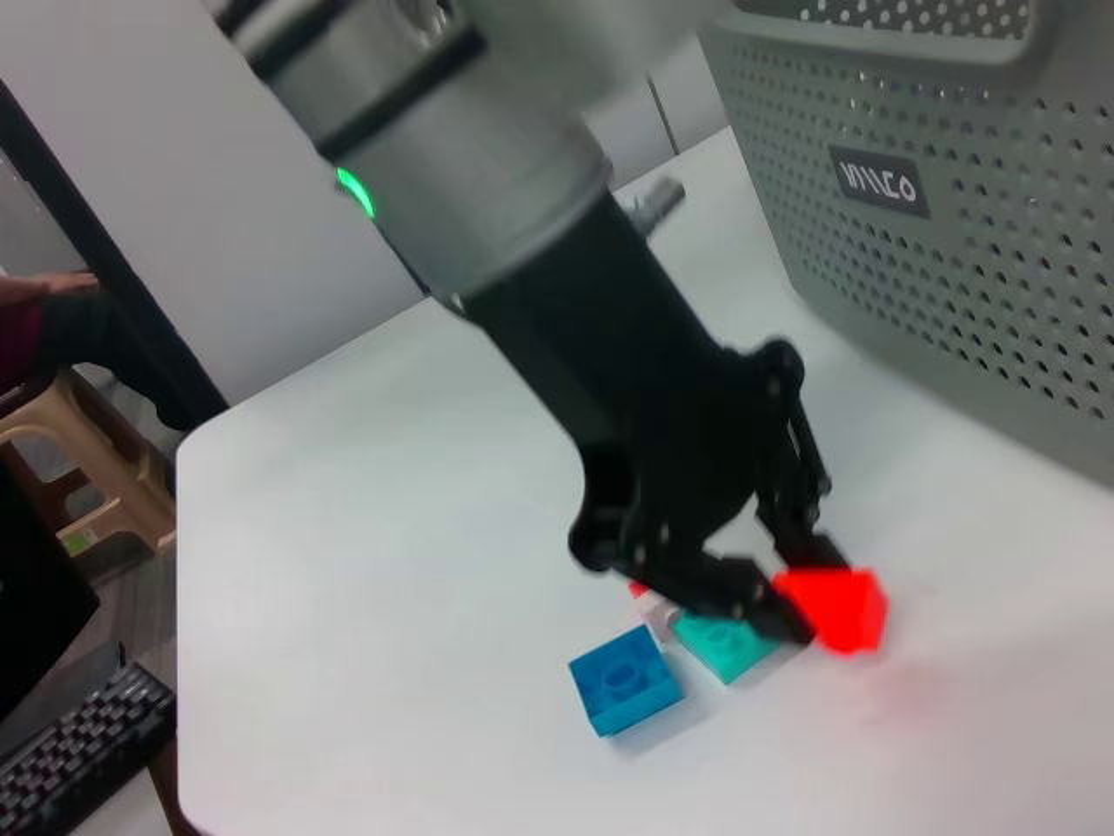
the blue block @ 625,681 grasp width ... 3.3 centimeters
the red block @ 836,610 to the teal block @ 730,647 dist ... 5.2 centimeters
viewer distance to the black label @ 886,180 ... 36.5 centimeters
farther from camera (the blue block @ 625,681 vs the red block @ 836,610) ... the blue block
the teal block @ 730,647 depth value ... 35.4 centimeters
